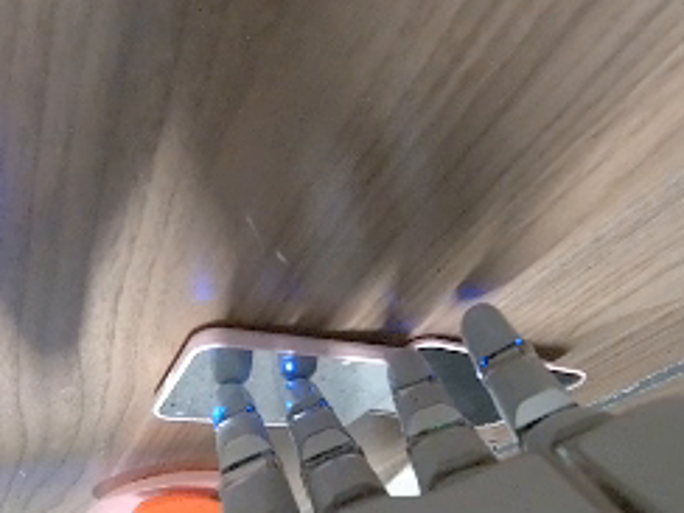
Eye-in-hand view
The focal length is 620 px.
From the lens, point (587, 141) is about 5.9 in away.
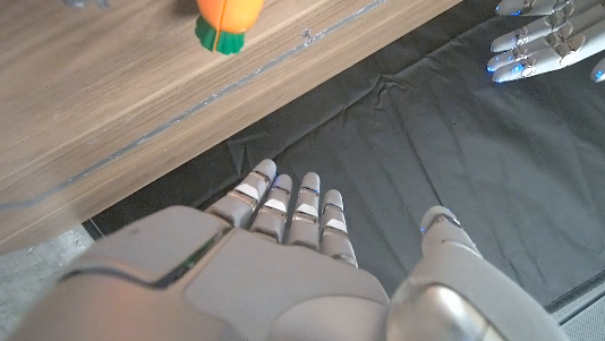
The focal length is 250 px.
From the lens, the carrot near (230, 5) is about 6.2 in away.
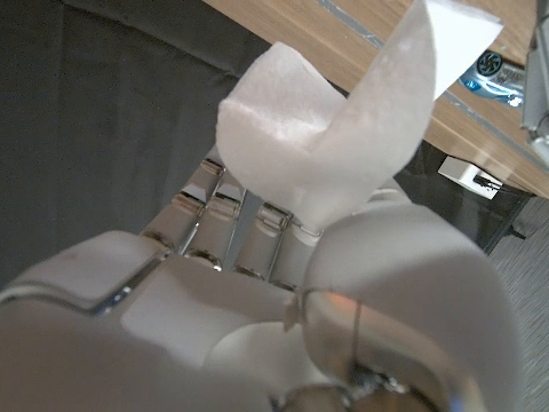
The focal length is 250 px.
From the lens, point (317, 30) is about 13.0 in away.
